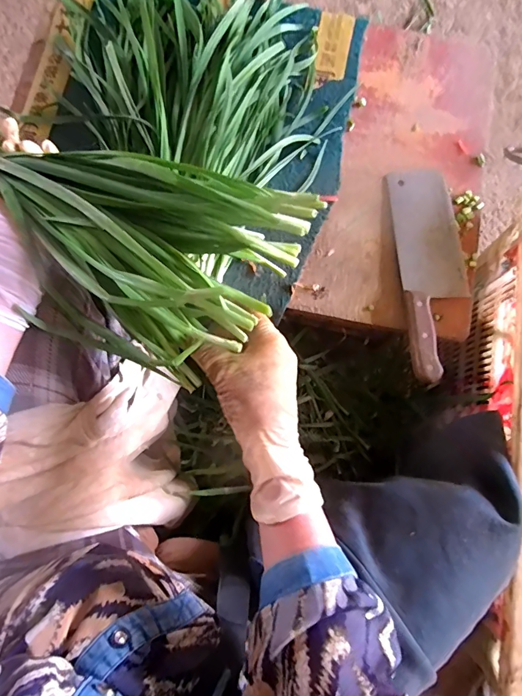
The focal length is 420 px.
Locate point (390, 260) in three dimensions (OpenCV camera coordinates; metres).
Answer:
(0.179, -0.122, 0.578)

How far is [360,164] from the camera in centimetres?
62.2

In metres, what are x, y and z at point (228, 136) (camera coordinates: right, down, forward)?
(-0.041, -0.272, 0.536)

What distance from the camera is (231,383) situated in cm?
31.8

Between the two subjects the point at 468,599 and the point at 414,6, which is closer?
the point at 468,599

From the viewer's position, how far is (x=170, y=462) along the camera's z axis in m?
0.663

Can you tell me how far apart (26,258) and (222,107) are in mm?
347

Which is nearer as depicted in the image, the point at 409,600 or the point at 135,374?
the point at 409,600

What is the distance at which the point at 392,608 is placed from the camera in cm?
39.2

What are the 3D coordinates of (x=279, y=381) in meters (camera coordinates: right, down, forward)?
(0.014, 0.026, 0.320)

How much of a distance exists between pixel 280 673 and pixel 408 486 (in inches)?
10.03

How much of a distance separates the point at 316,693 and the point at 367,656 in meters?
0.040

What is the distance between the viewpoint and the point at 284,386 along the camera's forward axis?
323 mm

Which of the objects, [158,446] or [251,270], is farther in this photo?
[158,446]

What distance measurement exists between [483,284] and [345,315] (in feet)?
0.931

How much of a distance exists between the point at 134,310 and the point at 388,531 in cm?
33.4

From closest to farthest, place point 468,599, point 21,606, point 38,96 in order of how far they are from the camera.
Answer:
point 21,606 → point 468,599 → point 38,96

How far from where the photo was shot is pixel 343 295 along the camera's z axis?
56.5 cm

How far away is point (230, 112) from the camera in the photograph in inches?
21.36

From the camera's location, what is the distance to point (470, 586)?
15.55 inches

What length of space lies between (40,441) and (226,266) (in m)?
0.308

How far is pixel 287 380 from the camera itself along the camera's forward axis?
328mm

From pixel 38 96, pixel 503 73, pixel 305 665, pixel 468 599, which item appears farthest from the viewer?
pixel 503 73
